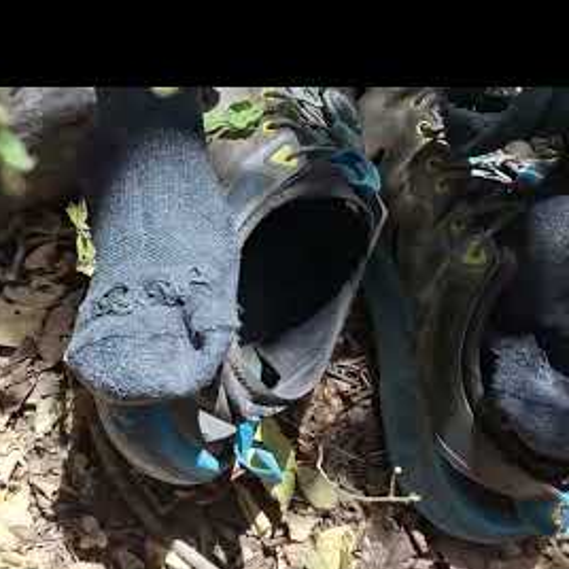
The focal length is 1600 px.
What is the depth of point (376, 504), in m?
1.084
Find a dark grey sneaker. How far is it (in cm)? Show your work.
Position in the image: (281, 274)
Edges: (196, 483), (332, 88)
Size in the image = sqrt((332 - 196)^2 + (483 - 88)^2) = 418 px
Real size ≈ 27.2 cm
Depth = focal length * real size / size in the image = 1600 * 27.2 / 418 = 104.1 cm
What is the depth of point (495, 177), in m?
1.068
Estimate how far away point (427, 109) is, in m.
1.106
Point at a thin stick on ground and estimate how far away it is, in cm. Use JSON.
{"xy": [209, 565], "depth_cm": 104.3}
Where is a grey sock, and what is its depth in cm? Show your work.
Position in the image: (156, 253)
Edges: (145, 88), (156, 400)
Size in the image = sqrt((156 - 145)^2 + (400 - 88)^2) = 312 px
Real size ≈ 19.3 cm
Depth = focal length * real size / size in the image = 1600 * 19.3 / 312 = 99.0 cm
